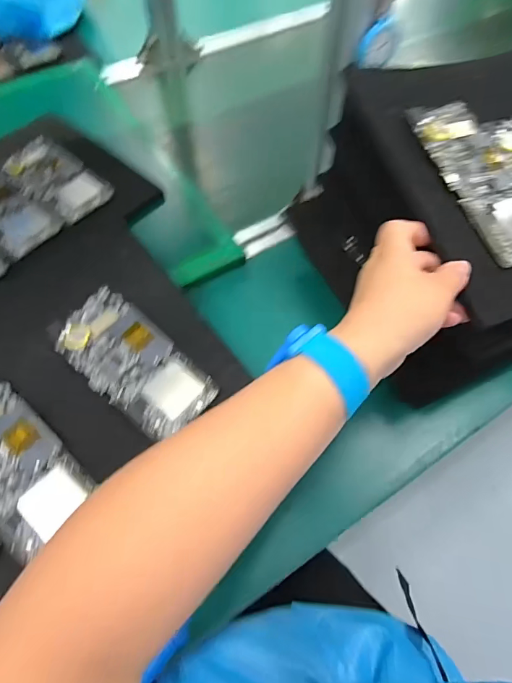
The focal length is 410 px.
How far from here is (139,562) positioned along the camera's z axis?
0.186 meters

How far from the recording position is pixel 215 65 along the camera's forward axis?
732mm

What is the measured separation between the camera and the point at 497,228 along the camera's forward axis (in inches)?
13.13

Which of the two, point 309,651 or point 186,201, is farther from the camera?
point 186,201

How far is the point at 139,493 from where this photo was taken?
19.8 centimetres

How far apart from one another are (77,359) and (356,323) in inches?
9.97

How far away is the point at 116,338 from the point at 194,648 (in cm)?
28.3

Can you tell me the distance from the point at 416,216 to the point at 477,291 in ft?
0.248

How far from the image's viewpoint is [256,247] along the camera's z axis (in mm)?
483

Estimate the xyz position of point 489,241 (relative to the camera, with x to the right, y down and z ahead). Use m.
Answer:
(0.187, -0.080, 0.328)

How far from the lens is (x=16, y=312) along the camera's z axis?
1.305ft

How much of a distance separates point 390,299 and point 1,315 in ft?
1.195

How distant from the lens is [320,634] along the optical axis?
355mm

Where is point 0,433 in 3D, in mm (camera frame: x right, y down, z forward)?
(-214, 77, 342)

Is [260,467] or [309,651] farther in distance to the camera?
[309,651]

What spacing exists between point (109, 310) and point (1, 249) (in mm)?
172

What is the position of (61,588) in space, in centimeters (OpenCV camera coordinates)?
(-8.2, 10.4, 17.1)

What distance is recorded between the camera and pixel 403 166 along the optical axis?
1.096 ft

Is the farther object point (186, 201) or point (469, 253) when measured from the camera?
point (186, 201)

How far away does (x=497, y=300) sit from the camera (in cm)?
32.0

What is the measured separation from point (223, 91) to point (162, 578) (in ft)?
2.664

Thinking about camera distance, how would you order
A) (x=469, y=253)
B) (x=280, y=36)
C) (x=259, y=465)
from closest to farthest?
1. (x=259, y=465)
2. (x=469, y=253)
3. (x=280, y=36)

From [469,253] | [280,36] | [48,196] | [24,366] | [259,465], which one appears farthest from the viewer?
[280,36]
